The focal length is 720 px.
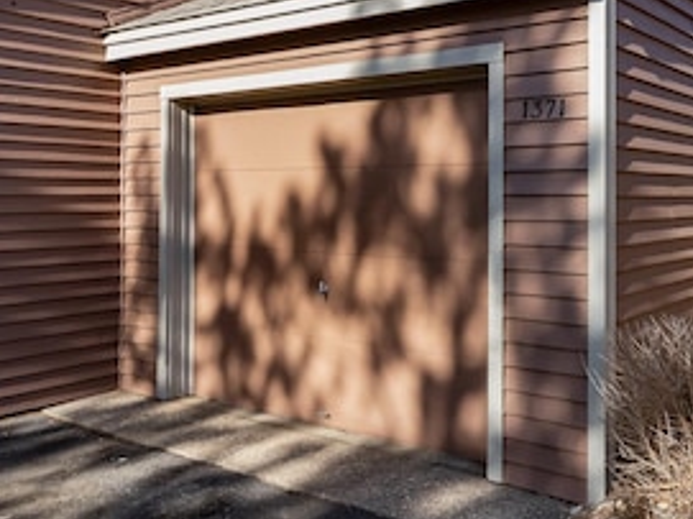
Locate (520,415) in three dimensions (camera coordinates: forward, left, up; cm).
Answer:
(405, -100, -87)

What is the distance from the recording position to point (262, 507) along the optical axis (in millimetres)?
4284

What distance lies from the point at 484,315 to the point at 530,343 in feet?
1.43

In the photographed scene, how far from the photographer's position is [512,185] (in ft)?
13.0

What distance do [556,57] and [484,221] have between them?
1077 mm

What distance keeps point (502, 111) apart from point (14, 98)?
4026 mm

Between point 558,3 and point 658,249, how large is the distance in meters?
1.63

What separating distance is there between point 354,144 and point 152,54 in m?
2.18

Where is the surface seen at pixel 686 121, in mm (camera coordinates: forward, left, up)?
(4455, -2295, 926)

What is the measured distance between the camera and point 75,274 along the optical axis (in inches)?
258

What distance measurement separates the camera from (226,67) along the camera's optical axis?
5.67 m

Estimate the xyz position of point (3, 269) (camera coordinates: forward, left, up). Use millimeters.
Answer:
(6175, 2531, -34)

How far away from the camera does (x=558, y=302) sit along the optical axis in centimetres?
380

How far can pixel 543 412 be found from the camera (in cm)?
393

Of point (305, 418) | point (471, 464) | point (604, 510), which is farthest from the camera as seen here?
point (305, 418)

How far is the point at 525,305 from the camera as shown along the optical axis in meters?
3.96

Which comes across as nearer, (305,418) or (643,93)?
(643,93)

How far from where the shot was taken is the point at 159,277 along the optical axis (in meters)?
6.43

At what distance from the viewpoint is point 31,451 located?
18.0ft

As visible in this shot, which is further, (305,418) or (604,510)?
(305,418)

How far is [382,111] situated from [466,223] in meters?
1.02

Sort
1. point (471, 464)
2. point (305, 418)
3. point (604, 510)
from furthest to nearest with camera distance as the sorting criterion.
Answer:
point (305, 418), point (471, 464), point (604, 510)
